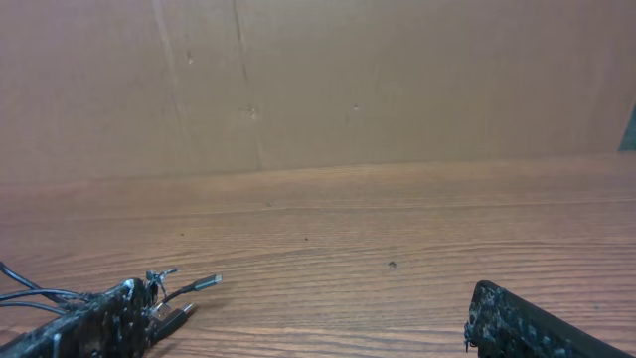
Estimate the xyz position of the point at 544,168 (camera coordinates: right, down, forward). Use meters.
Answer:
(0.387, -0.015, 0.541)

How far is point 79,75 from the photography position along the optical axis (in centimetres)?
60.4

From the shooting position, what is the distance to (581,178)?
50.1cm

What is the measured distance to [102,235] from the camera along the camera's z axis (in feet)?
1.596

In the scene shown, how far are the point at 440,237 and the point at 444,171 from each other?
7.85 inches

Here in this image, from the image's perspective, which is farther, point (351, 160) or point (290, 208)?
point (351, 160)

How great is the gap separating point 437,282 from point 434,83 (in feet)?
1.178

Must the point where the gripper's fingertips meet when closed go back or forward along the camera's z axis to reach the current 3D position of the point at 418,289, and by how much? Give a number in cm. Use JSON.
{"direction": "forward", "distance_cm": 23.5}

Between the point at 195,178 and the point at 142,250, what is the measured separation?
232mm

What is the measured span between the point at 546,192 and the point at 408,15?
34.4cm

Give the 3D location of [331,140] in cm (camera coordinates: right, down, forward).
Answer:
(3.0, -7.0, 61.7)

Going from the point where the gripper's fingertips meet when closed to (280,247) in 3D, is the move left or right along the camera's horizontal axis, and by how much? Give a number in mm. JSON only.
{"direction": "left", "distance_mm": 45}

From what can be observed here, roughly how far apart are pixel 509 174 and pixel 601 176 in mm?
129

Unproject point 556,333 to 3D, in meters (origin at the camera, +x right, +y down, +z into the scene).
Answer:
(0.048, 0.031, 0.064)

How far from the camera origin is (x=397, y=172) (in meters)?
0.584

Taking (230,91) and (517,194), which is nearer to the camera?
(517,194)

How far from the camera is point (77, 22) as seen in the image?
0.565 metres

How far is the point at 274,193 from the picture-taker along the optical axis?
1.828ft

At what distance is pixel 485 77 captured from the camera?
544 millimetres

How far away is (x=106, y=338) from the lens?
74 mm

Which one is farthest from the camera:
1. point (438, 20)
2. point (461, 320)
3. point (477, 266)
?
point (438, 20)

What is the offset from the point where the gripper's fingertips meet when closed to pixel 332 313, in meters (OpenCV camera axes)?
(0.017, 0.098, 0.219)

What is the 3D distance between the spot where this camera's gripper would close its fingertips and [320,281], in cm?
27.2

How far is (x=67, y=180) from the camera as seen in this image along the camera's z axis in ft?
2.324

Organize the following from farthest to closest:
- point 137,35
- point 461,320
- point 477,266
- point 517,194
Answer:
point 137,35 > point 517,194 > point 477,266 > point 461,320

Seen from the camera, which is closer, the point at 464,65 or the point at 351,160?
the point at 464,65

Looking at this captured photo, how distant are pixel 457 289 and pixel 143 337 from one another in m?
0.313
